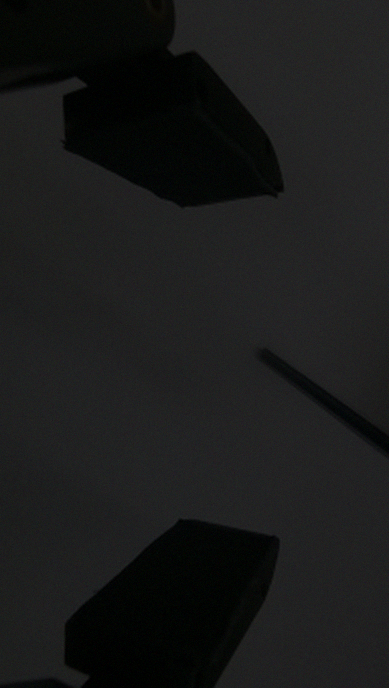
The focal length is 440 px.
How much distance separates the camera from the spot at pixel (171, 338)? 7.4 inches
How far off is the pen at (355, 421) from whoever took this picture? 8.7 inches
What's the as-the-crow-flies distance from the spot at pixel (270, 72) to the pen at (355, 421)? 6.9 inches
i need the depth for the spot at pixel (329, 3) 8.5 inches
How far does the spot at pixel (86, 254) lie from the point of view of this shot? 6.9 inches
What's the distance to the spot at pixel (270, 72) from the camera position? 8.0 inches
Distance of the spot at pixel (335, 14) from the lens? 8.6 inches
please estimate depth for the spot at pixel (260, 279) 8.0 inches
